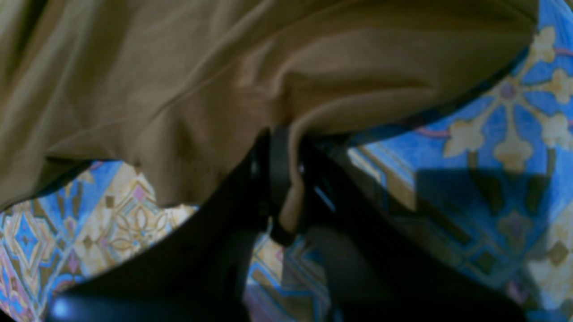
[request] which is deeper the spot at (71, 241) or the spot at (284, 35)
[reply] spot at (71, 241)
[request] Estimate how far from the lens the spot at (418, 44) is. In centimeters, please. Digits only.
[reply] 8.7
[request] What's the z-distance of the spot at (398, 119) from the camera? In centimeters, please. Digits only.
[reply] 9.5
